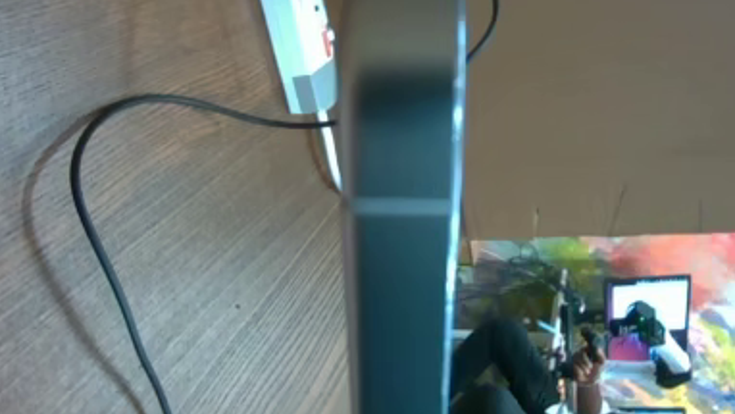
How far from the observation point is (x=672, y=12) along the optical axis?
0.721m

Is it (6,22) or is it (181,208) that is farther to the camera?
(181,208)

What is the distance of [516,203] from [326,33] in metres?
0.515

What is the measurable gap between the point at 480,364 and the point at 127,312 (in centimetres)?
167.3

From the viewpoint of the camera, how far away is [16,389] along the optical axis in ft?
0.863

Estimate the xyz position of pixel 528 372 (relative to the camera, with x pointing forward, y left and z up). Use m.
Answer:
(1.817, -0.482, -0.496)

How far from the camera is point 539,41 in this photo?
0.785m

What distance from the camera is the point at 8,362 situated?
26.1cm

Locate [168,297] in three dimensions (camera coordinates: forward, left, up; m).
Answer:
(0.351, 0.110, -0.051)

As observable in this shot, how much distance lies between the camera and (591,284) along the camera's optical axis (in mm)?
2458

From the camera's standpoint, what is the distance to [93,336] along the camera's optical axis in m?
0.301

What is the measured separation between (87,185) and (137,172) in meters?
0.034

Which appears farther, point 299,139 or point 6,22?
point 299,139

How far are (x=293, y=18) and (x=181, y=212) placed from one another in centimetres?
16.5

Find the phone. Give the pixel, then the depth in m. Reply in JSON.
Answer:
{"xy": [405, 245], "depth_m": 0.052}

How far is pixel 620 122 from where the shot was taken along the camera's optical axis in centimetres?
80.5

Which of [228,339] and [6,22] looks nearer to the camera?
[6,22]

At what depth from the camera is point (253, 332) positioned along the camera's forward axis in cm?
42.6
